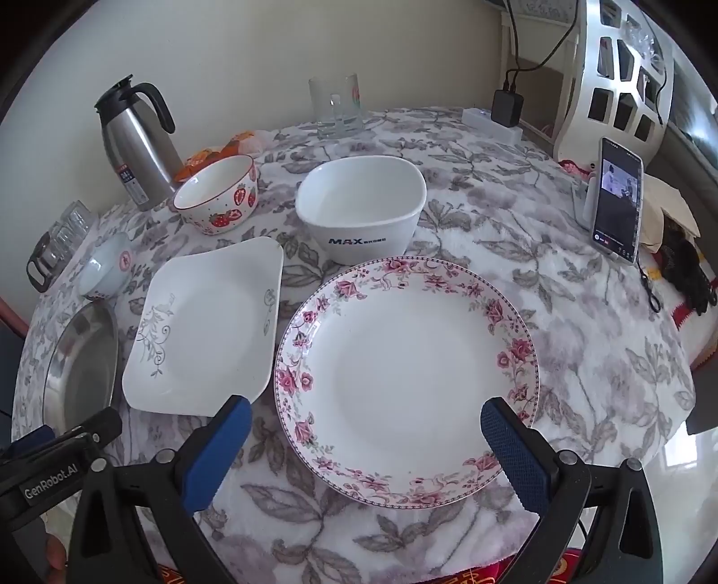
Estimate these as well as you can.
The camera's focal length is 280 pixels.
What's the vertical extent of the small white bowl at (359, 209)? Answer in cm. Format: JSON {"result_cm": 6.0}
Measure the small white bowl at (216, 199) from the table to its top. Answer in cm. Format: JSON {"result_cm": 5.8}
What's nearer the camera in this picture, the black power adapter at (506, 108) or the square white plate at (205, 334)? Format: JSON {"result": "square white plate"}
